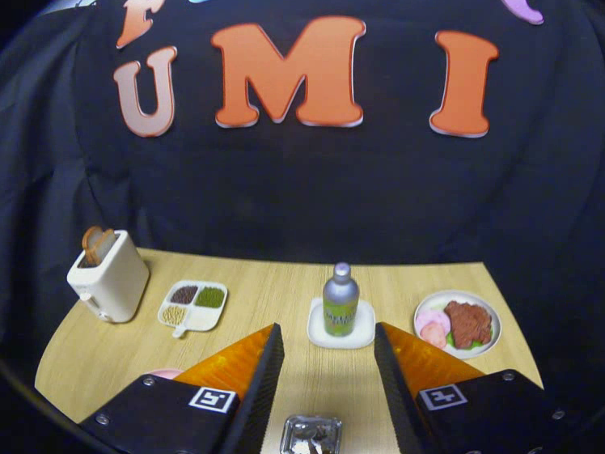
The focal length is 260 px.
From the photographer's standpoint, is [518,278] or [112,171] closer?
[518,278]

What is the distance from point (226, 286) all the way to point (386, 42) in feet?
2.406

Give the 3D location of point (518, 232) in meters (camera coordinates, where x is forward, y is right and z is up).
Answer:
(0.570, 0.606, -0.024)

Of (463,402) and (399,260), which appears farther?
(399,260)

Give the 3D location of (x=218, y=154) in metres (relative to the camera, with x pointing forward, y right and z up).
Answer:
(0.627, -0.215, 0.206)

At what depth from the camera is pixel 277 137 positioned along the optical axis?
1.861 ft

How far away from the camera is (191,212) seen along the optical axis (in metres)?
0.764

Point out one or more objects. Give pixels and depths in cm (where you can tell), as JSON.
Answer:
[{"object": "cream toaster", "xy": [108, 284], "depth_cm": 44.1}, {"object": "small square metallic plate", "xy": [299, 430]}, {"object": "white coaster", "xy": [315, 333], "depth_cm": 48.2}, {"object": "grey bottle", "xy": [340, 300], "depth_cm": 39.2}]

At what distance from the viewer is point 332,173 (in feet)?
1.946

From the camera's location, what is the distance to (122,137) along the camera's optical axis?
659 mm

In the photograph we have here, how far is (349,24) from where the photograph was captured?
1.230 feet

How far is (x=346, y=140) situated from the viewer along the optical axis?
540mm

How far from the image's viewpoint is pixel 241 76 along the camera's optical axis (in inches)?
19.39

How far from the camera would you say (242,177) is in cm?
65.0

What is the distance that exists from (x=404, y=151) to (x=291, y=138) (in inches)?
9.96

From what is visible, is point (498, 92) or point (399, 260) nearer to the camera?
point (498, 92)

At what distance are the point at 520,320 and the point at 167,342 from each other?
1113mm

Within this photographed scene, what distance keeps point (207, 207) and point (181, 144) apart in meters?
0.220
